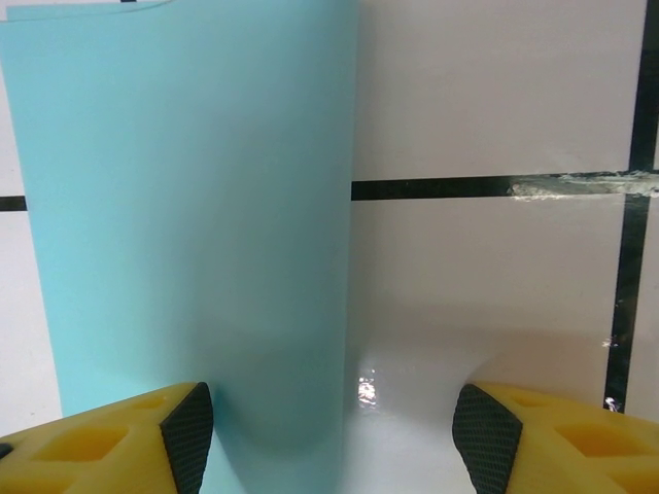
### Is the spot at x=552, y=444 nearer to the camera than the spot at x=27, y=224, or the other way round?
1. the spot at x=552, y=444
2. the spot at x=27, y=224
1. the spot at x=552, y=444

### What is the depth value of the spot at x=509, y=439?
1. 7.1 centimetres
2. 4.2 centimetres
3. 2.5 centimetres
1. 7.1 centimetres

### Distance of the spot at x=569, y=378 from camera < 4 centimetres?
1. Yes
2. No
2. No

